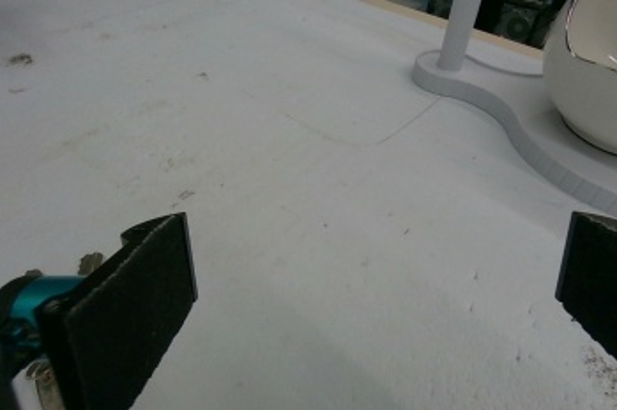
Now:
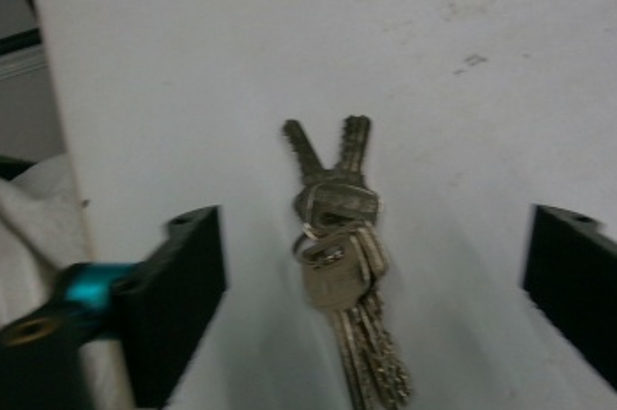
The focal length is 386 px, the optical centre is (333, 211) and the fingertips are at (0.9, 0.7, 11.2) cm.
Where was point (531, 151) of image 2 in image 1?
[225, 246]
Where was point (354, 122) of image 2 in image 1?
[87, 260]
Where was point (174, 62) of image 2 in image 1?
out of view
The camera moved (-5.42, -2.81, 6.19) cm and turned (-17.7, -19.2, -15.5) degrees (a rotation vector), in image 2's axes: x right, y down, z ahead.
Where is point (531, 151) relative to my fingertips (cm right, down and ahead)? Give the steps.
Same point in image 1: (225, 246)
Lens distortion: small
Without the rotation = (225, 246) rotated by (17.7, 19.2, 15.5) degrees = (366, 114)
Shift in x = 366 − 531 = -165 px
Pixels from centre = 366 − 333 = 33 px
Depth = (focal length × move right − pixels from centre × move ahead) ÷ shift = (386 × (-5.42) − 33 × 6.19) ÷ (-165) = (-2092.12 − 204.27) ÷ (-165) = -2296.39 ÷ (-165) = 13.9 cm
Right of the camera = (x − centre x) × depth ÷ focal length = (531 − 333) × 13.9 ÷ 386 = 7.1 cm
Down from the camera = (y − centre y) × depth ÷ focal length = (151 − 211) × 13.9 ÷ 386 = -2.2 cm
From the fingertips = (right, down, depth) − fingertips = (7.1, -2.2, 13.9) − (0.9, 0.7, 11.2) = (6.2, -2.9, 2.7) cm
Would closing now pinch that exact spot? no
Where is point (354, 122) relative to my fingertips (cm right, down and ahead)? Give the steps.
Same point in image 1: (87, 260)
Lens distortion: small
Without the rotation = (87, 260) rotated by (17.7, 19.2, 15.5) degrees = (248, 97)
Shift in x = 248 − 354 = -106 px
Pixels from centre = 248 − 333 = -85 px
Depth = (focal length × move right − pixels from centre × move ahead) ÷ shift = (386 × (-5.42) − (-85) × 6.19) ÷ (-106) = (-2092.12 − (-526.15)) ÷ (-106) = -1565.97 ÷ (-106) = 14.8 cm
Right of the camera = (x − centre x) × depth ÷ focal length = (354 − 333) × 14.8 ÷ 386 = 0.8 cm
Down from the camera = (y − centre y) × depth ÷ focal length = (122 − 211) × 14.8 ÷ 386 = -3.4 cm
From the fingertips = (right, down, depth) − fingertips = (0.8, -3.4, 14.8) − (0.9, 0.7, 11.2) = (-0.1, -4.1, 3.6) cm
Would closing now pinch that exact spot? no
